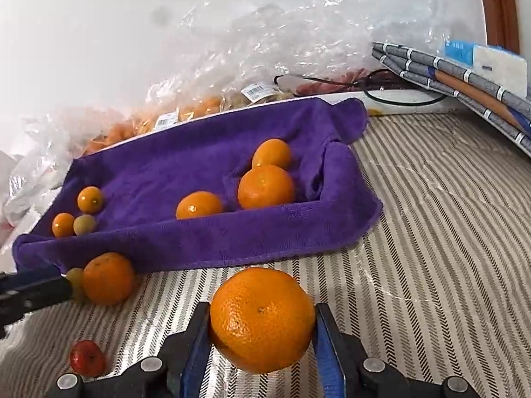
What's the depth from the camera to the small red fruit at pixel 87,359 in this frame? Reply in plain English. Close to 142 millimetres.
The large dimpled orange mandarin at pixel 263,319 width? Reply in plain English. About 40 millimetres.
